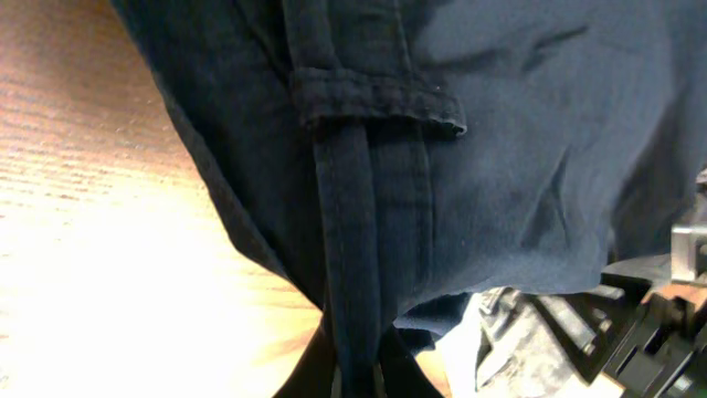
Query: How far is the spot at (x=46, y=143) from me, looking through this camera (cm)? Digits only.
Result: 12.7
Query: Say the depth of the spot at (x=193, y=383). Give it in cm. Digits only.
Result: 18.5
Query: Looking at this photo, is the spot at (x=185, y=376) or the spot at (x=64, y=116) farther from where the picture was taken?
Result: spot at (x=185, y=376)
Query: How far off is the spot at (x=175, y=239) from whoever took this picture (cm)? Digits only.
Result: 16.0
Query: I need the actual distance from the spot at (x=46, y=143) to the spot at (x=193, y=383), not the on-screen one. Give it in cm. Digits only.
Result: 13.2
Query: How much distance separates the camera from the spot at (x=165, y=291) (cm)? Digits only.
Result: 16.4
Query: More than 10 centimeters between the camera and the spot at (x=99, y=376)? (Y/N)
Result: Y
